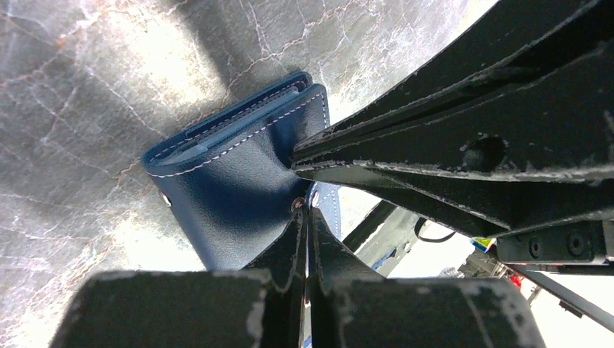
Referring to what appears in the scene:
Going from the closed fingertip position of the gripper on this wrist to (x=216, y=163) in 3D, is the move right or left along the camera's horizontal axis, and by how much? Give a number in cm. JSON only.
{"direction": "left", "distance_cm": 3.0}

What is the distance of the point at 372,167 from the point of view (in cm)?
9.8

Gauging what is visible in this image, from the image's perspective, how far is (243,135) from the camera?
108 mm

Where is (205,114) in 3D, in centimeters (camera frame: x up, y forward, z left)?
(2.2, 11.3, 3.8)

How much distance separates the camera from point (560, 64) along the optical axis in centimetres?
6.0

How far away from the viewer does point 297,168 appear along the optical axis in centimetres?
12.3

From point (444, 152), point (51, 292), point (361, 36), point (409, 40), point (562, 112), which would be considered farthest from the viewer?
point (409, 40)

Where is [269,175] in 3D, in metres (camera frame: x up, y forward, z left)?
(0.000, 0.128, 0.017)

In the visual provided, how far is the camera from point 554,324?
7.667 feet

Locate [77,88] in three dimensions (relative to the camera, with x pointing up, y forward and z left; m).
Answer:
(0.023, 0.083, 0.063)

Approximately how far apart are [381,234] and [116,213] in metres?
0.229

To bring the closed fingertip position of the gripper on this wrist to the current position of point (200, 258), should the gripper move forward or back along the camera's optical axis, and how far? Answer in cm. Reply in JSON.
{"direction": "back", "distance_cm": 1.9}

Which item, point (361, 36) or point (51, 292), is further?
point (361, 36)

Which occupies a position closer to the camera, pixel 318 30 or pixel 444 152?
pixel 444 152

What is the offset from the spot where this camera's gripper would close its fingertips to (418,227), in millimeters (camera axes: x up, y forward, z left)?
(-33, 163, -108)

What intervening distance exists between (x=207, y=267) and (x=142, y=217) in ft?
0.117

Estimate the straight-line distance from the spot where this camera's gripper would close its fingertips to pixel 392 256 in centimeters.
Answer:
21.2

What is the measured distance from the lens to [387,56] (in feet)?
0.555

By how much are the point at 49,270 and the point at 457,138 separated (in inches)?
5.06

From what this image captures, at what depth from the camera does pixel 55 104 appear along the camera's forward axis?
3.20 inches

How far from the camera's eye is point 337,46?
5.54 inches

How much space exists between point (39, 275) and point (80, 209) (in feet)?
0.084

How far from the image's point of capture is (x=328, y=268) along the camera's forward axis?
0.078m

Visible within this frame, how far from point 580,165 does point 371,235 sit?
23.2 centimetres

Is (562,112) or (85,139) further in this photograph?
(85,139)

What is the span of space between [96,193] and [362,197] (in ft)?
0.550

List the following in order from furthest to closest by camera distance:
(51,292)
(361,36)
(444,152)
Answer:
(361,36) → (51,292) → (444,152)
